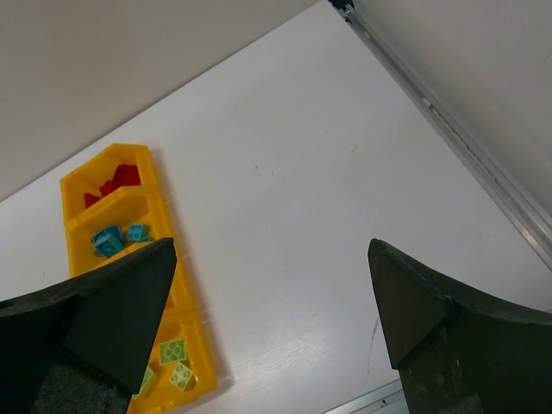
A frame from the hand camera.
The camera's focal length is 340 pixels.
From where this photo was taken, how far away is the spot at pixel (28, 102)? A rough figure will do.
67 centimeters.
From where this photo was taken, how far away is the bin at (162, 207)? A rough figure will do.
62 centimeters.
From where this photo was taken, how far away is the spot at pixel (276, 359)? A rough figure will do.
49 centimeters.
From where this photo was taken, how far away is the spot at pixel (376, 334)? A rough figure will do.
46 centimeters.
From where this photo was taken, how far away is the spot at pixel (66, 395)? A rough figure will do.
8 centimeters.
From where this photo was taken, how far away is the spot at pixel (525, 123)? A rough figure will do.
40 centimeters.
